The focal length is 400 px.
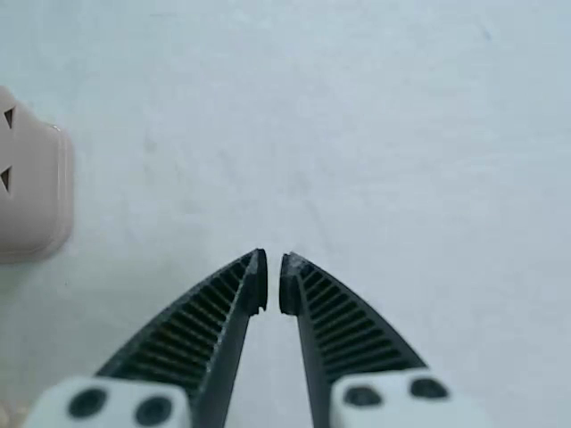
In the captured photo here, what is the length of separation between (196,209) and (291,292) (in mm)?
96

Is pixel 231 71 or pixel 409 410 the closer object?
pixel 409 410

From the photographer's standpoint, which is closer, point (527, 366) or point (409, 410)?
point (409, 410)

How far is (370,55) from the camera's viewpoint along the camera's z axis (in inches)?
8.93

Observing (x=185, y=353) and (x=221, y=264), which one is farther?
(x=221, y=264)

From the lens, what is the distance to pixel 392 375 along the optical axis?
79 mm

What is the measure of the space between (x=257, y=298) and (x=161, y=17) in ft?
0.601

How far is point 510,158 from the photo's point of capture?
211mm

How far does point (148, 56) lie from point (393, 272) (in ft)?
0.573

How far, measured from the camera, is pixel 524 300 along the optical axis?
19.2cm

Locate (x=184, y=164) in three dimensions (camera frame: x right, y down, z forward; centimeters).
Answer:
(-5.0, -2.2, 20.9)

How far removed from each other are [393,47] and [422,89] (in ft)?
0.098

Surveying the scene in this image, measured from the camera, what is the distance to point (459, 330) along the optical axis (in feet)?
0.618

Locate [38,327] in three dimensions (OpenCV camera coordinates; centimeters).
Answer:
(-11.2, 5.6, 18.8)

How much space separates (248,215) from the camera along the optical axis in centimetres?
20.3

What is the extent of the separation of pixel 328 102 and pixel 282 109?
25 mm

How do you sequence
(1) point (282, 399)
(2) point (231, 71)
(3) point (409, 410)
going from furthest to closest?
(2) point (231, 71) → (1) point (282, 399) → (3) point (409, 410)

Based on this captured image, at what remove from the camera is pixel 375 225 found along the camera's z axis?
0.202 meters

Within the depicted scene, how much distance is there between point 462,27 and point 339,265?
0.155 m

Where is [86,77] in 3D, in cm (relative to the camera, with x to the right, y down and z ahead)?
(-10.6, -7.2, 22.3)

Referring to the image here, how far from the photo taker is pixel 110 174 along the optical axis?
208 mm

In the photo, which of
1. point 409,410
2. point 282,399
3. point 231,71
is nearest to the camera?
point 409,410

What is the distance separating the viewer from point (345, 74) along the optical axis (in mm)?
224
